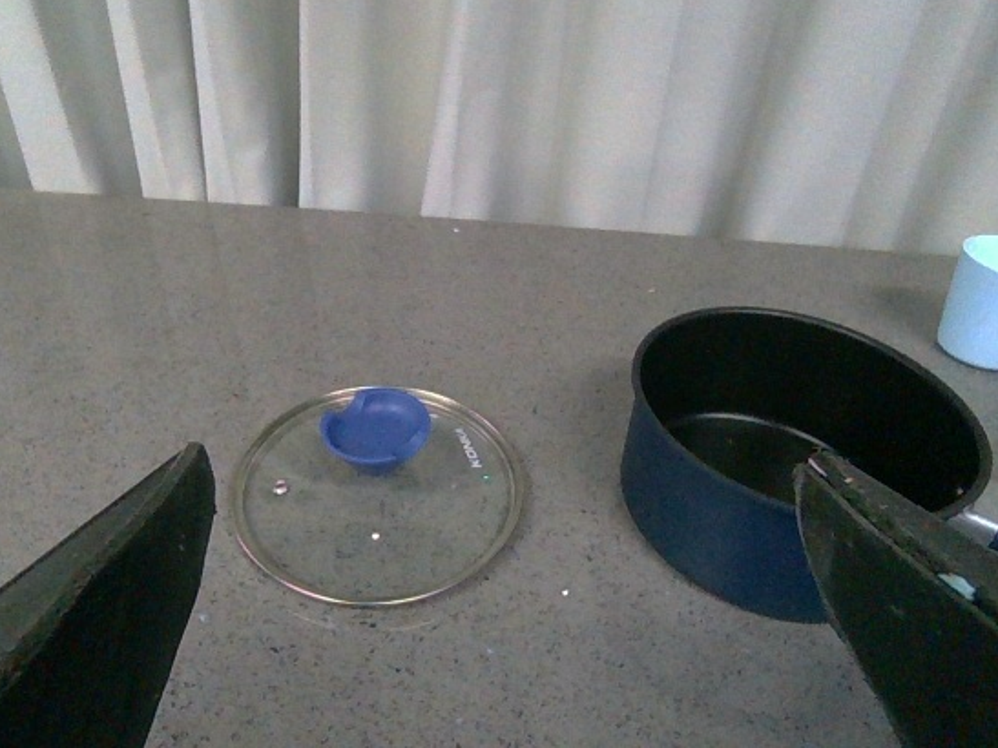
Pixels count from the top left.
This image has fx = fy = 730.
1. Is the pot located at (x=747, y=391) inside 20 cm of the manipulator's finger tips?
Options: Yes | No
No
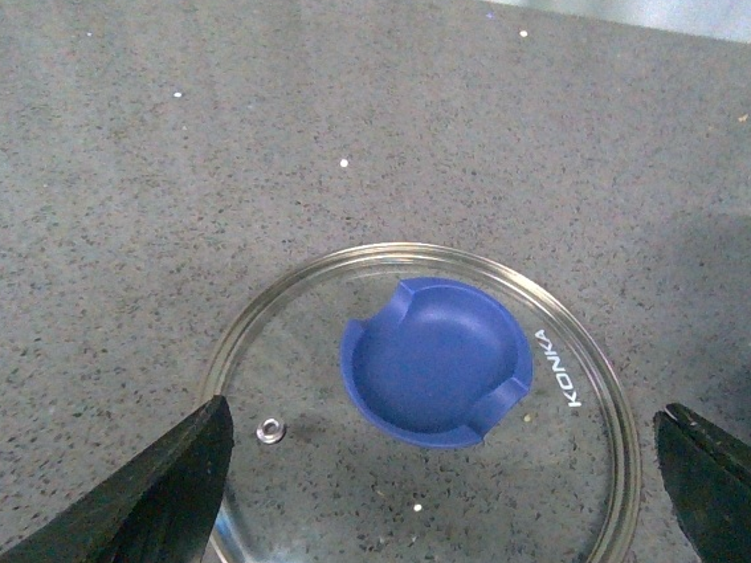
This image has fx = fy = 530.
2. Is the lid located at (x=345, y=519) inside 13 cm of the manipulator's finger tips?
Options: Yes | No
Yes
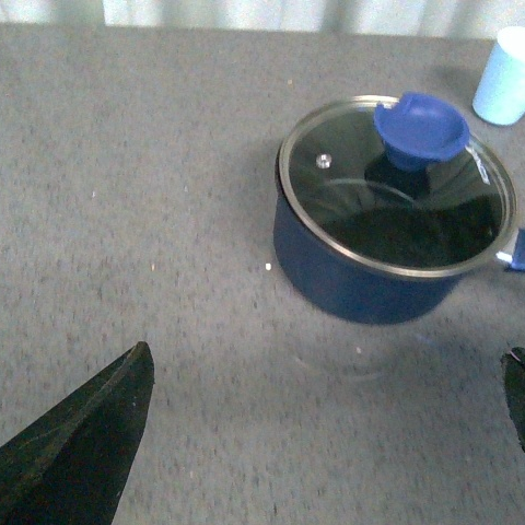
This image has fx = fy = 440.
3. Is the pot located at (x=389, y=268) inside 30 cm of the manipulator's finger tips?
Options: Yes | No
Yes
